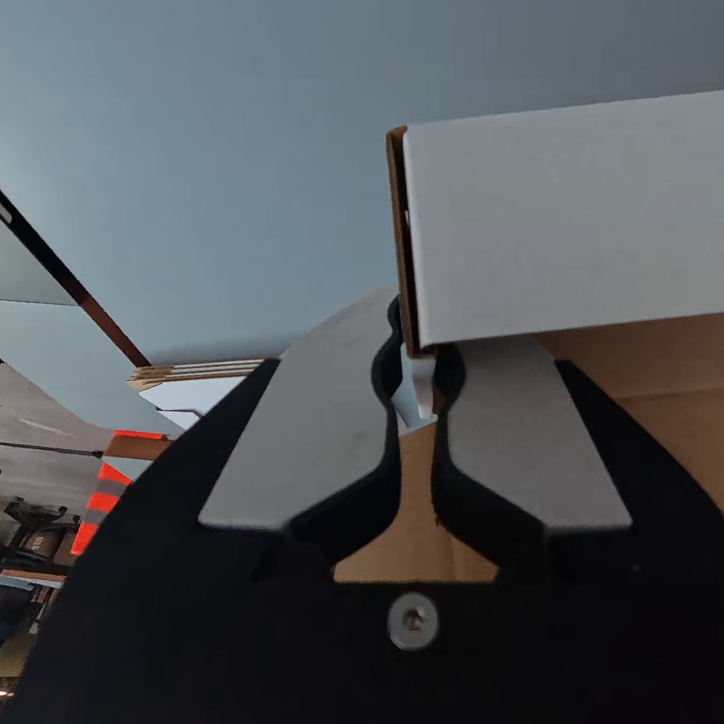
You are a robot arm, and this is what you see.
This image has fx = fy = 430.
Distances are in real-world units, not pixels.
Q: Let me check the distance from the spot at [428, 410] to the spot at [42, 216]. Roughly is fine. Don't use digits.
A: thirty-two centimetres
Q: What's the camera depth reading for the spot at [665, 67]? Roughly is fine. Don't use digits.
A: sixteen centimetres
Q: For this image, determine the depth of the spot at [428, 410]. Roughly is fine. Don't use digits.
A: fourteen centimetres
